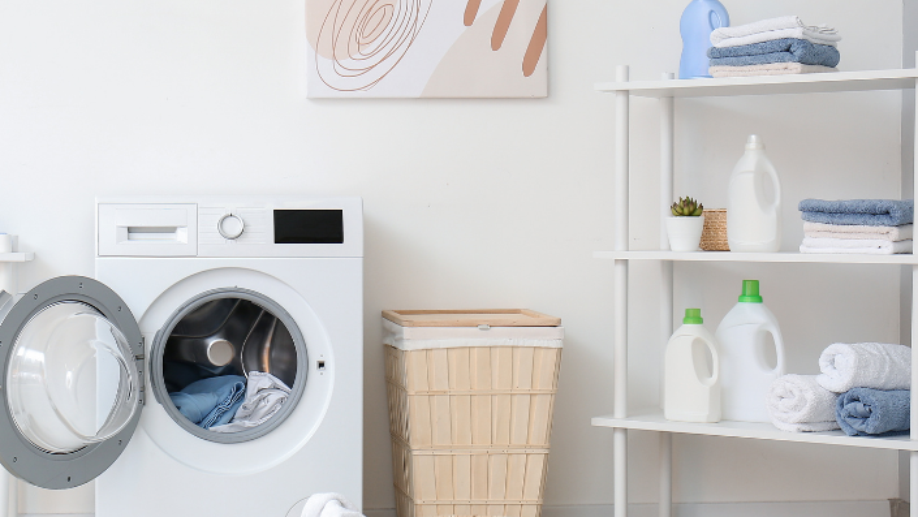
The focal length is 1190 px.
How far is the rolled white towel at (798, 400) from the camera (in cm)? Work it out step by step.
Edge pixels: (766, 403), (835, 403)
Real span ≈ 15.1 cm
Span in the image = 835 - 766 = 69 px
Depth = focal length × real span / span in the image = 1190 × 15.1 / 69 = 260.4 cm
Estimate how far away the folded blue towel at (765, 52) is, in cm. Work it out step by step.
Edge pixels: (707, 51), (839, 53)
Real span ≈ 29.3 cm
Span in the image = √((839 - 707)² + (53 - 51)²) = 132 px
Depth = focal length × real span / span in the image = 1190 × 29.3 / 132 = 264.1 cm
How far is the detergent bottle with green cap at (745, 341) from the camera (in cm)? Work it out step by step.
Edge pixels: (744, 280), (757, 422)
Real span ≈ 33.7 cm
Span in the image = √((757 - 744)² + (422 - 280)²) = 143 px
Depth = focal length × real span / span in the image = 1190 × 33.7 / 143 = 280.4 cm
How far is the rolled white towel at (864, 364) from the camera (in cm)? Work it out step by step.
Edge pixels: (819, 368), (911, 365)
Real span ≈ 20.0 cm
Span in the image = √((911 - 819)² + (368 - 365)²) = 92 px
Depth = focal length × real span / span in the image = 1190 × 20.0 / 92 = 258.7 cm
